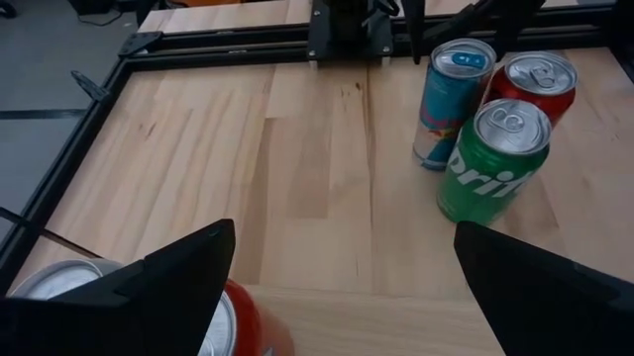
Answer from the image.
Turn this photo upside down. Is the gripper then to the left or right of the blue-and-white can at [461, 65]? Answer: right
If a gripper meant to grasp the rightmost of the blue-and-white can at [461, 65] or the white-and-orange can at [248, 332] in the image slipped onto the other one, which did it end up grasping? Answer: the white-and-orange can
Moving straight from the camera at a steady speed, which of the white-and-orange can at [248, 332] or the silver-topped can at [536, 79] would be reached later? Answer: the silver-topped can
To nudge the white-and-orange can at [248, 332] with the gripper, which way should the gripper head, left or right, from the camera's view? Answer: left
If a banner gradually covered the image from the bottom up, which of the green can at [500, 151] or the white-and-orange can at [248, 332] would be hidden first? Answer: the white-and-orange can
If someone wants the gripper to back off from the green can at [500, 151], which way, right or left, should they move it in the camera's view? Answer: left
